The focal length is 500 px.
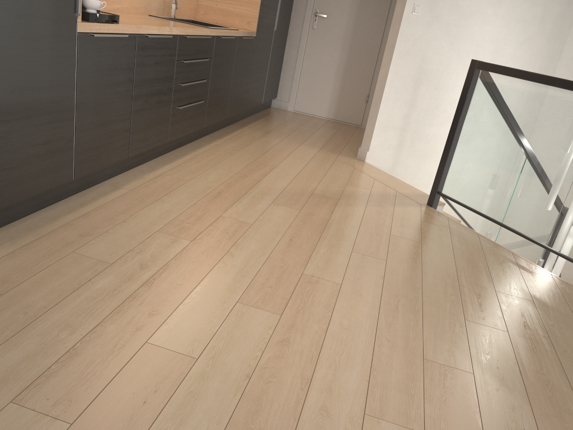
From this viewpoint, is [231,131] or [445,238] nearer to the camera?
[445,238]

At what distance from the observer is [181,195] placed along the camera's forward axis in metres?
2.82

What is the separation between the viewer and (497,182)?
120 inches

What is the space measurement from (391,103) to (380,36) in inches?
64.0

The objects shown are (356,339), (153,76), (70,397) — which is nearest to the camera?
(70,397)

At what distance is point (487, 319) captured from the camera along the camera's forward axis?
2.14 meters

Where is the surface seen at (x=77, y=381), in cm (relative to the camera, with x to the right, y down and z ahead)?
(-59, 47, 140)

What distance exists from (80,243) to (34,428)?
3.27ft

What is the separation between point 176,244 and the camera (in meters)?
2.26

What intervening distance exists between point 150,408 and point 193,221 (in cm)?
127

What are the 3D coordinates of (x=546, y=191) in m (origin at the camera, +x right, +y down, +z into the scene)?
(1.47, -0.13, 2.79)

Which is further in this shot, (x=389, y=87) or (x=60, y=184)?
(x=389, y=87)

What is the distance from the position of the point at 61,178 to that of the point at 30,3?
31.0 inches

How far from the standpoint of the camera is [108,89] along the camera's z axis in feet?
8.28

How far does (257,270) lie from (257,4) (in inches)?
124

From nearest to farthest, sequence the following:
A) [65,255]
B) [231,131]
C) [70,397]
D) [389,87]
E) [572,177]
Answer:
[70,397] < [65,255] < [572,177] < [389,87] < [231,131]

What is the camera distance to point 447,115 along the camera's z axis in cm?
460

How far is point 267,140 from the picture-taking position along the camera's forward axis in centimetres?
439

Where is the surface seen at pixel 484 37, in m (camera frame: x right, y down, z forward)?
(1.76, -1.58, 4.42)

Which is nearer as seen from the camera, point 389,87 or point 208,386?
point 208,386

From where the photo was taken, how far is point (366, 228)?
288cm

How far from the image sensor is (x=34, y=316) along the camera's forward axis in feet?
5.31

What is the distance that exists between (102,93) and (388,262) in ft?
5.46
